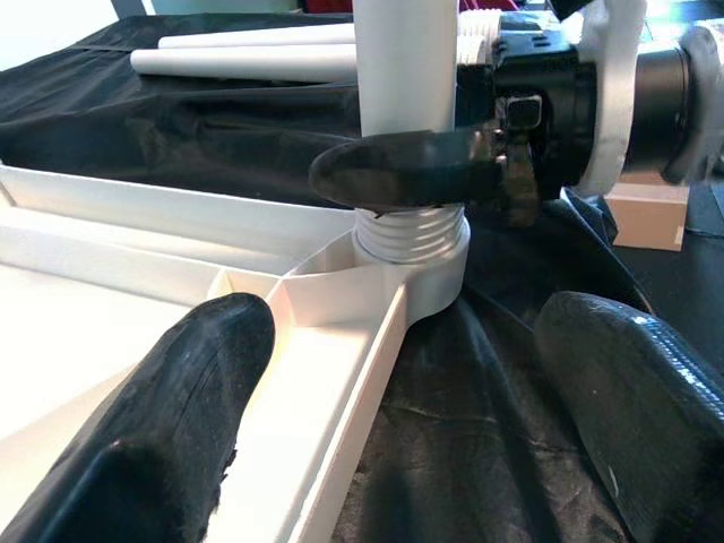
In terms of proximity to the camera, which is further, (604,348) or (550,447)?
(550,447)

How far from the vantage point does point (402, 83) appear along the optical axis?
0.524ft

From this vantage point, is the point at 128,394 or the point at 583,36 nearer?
the point at 128,394

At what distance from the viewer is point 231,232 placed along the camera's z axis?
25.5 centimetres

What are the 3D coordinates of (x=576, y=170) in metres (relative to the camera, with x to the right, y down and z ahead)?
(0.081, -0.040, 0.178)

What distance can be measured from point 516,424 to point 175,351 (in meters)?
0.140

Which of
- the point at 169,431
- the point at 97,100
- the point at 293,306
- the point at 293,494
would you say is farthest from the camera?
the point at 97,100

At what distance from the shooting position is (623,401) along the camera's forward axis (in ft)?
0.238

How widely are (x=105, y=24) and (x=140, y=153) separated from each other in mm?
437

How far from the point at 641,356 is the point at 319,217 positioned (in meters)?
0.176

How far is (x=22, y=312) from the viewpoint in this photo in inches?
9.48

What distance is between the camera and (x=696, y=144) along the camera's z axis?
16.3 centimetres

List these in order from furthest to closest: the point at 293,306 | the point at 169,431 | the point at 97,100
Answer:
1. the point at 97,100
2. the point at 293,306
3. the point at 169,431

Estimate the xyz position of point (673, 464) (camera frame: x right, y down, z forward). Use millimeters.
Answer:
(43, 27, 64)

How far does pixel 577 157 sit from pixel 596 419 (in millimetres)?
120

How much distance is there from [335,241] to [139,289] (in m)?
0.114

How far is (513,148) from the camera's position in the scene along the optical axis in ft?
0.529

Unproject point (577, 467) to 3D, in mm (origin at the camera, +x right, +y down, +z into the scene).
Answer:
(73, 68, 159)

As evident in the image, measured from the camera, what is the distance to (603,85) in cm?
15.3

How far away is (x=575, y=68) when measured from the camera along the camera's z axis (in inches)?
6.17

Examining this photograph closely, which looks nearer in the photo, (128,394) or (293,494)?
(128,394)

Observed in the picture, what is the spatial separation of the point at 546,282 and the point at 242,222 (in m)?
0.162

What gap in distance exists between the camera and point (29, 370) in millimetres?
214
